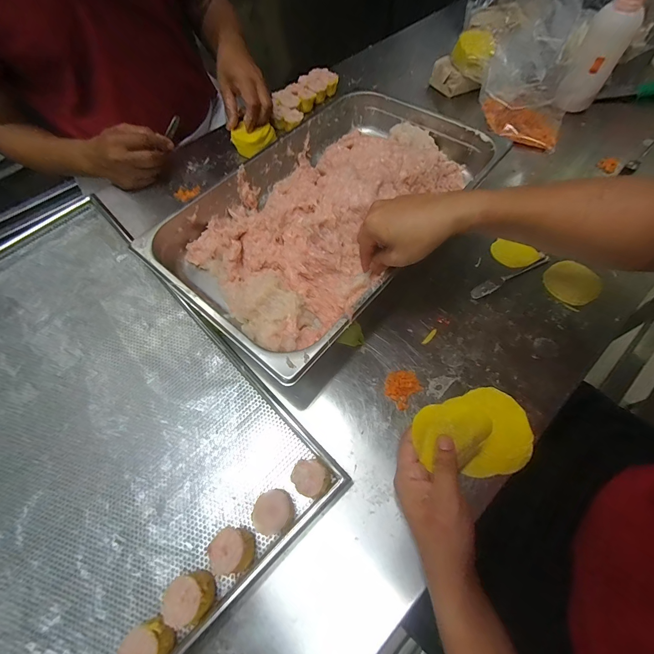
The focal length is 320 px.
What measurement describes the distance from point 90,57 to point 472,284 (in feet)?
2.465

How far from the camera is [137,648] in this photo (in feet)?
0.929

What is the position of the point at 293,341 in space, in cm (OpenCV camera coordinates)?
(-4.3, 1.9, 40.9)

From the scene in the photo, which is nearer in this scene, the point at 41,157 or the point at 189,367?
the point at 189,367

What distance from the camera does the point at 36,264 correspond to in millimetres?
512

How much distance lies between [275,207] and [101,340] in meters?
0.307

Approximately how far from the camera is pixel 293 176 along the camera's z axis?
1.549 feet

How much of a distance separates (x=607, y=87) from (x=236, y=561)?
3.563 feet

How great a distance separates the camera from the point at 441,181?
51.4 centimetres

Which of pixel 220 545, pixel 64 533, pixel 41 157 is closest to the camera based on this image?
pixel 220 545

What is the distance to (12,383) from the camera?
432 millimetres

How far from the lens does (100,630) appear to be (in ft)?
1.017

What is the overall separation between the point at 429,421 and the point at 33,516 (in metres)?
0.448

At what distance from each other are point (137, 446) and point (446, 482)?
1.149 feet

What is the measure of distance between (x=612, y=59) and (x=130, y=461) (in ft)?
3.340

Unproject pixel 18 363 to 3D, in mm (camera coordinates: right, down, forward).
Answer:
(-425, 50, 443)

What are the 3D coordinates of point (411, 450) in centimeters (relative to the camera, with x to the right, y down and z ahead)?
(8.4, 12.3, 32.0)

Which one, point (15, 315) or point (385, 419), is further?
point (15, 315)

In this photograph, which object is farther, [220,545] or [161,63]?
[161,63]

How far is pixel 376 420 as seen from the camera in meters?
0.391

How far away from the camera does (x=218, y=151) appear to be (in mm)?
656

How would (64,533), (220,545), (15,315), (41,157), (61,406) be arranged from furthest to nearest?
(41,157) → (15,315) → (61,406) → (64,533) → (220,545)

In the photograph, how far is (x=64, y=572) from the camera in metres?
0.334
